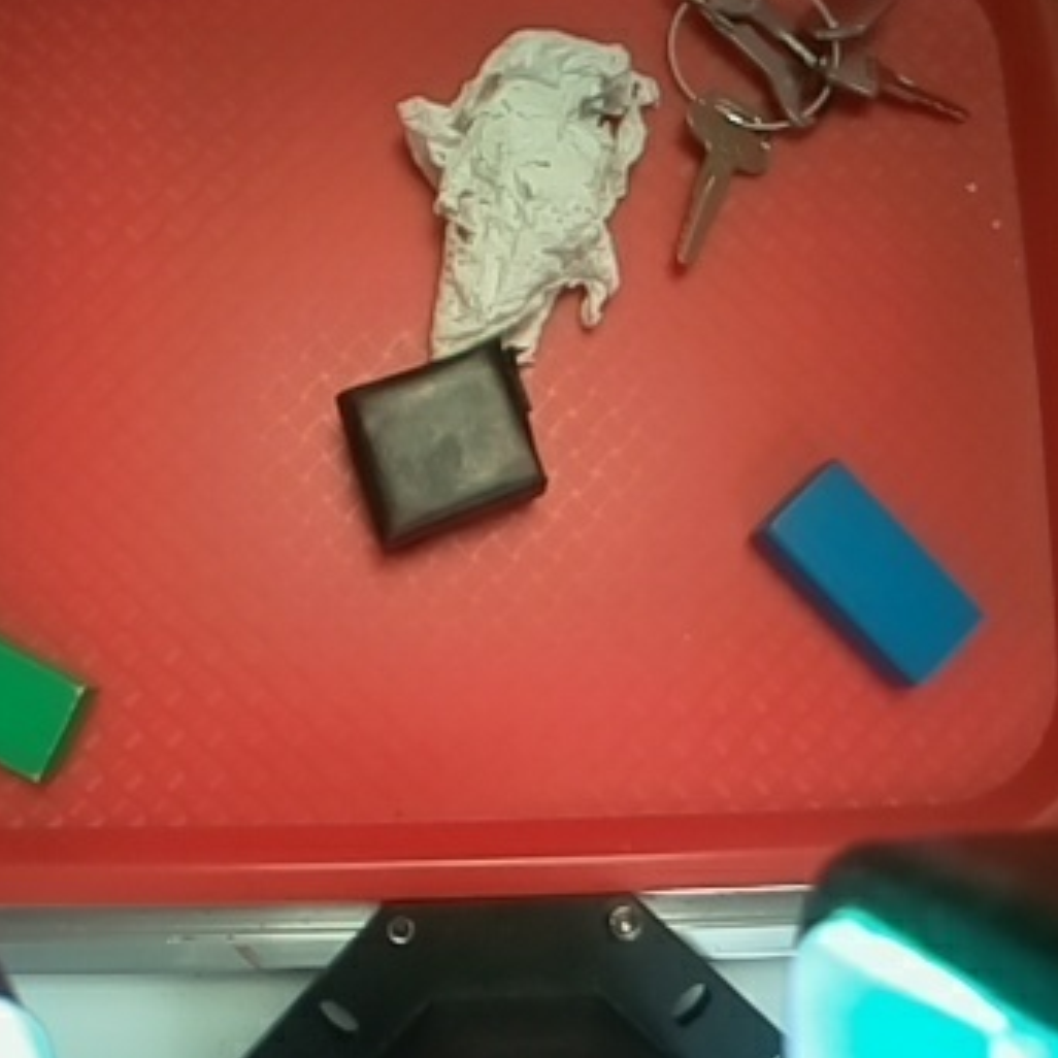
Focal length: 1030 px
(1) The blue block at (x=870, y=570) from the red tray at (x=394, y=824), distance (cm)? Reply in plain English.
Solution: About 14.5 cm.
(2) Can u tell how long the blue block at (x=870, y=570) is
I need it in cm. Reply in plain English.
Solution: Probably 6.2 cm.
(3) how wide the blue block at (x=870, y=570) is (cm)? Reply in plain English.
Solution: I'd put it at 3.3 cm.
(4) Work out how far the blue block at (x=870, y=570) is from the camera's viewpoint. I need it in cm. Reply in plain English.
Solution: About 27.1 cm from the camera.
